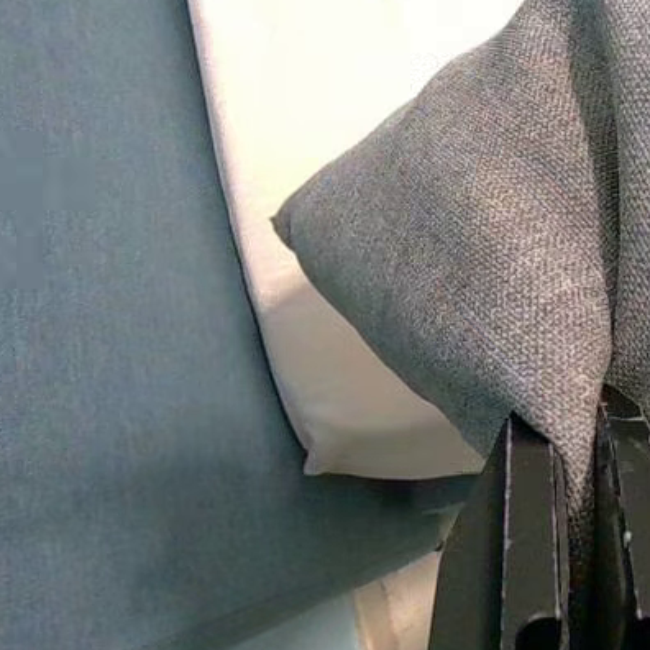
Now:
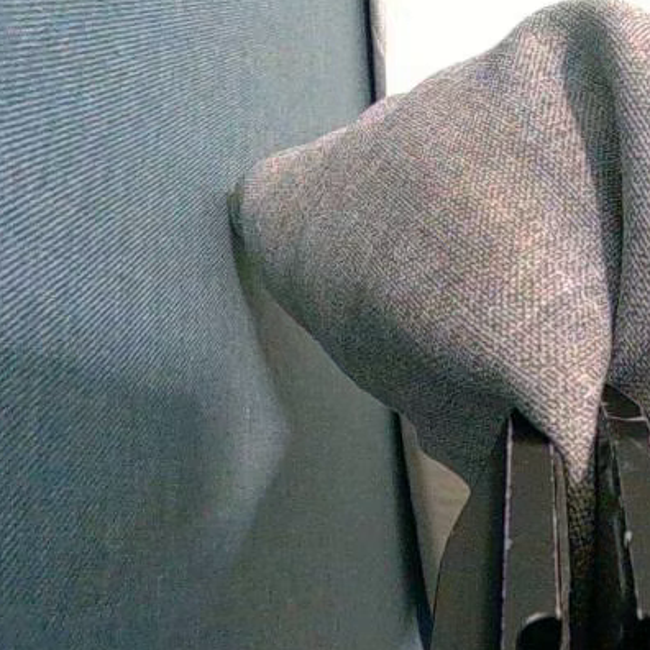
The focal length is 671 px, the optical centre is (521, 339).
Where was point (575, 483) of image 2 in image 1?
moved
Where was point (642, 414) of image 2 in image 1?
moved
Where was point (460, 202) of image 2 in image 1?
moved
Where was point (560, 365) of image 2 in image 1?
moved
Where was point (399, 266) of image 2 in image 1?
moved
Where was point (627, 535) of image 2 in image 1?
on the gripper
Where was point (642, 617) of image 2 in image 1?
on the gripper
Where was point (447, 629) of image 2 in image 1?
on the gripper
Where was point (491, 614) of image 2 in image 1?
on the gripper
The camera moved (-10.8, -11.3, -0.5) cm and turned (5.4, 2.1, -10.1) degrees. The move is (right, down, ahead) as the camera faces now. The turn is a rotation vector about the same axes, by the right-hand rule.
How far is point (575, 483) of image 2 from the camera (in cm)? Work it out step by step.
In image 1: it moved, so can't triangulate
Depth by eye ≈ 8.8 cm
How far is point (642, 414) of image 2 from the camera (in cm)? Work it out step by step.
In image 1: it moved, so can't triangulate
Depth by eye ≈ 9.5 cm
